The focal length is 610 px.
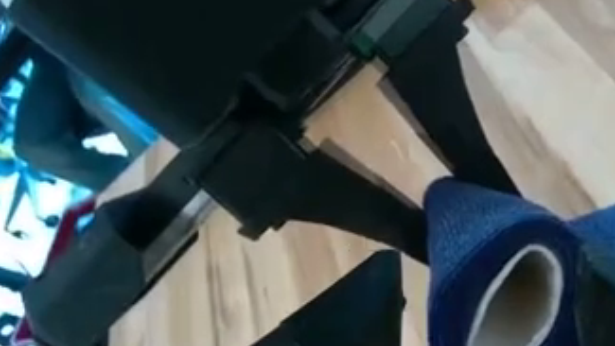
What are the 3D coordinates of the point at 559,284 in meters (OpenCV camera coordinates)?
(0.056, 0.025, 0.130)

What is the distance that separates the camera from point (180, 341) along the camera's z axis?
53.1 cm

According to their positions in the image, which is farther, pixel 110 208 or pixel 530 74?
pixel 530 74

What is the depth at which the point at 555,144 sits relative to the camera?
1.104 ft

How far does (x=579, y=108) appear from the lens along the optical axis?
335mm

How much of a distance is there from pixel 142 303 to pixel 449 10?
1.689 ft

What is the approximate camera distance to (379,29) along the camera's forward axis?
158 millimetres

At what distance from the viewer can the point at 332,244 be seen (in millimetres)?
445

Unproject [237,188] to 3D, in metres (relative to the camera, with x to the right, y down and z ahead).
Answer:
(-0.017, 0.004, 0.157)

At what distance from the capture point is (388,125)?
1.490ft

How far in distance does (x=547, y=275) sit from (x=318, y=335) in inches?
3.03

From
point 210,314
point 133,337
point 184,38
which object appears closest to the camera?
point 184,38

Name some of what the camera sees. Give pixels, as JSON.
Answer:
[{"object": "bandage", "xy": [504, 318]}]

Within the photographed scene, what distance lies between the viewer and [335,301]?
3.25 inches

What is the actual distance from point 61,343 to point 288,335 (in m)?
0.103

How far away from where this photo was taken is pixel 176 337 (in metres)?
0.539

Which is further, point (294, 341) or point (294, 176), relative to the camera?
point (294, 176)

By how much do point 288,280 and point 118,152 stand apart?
214.1 centimetres
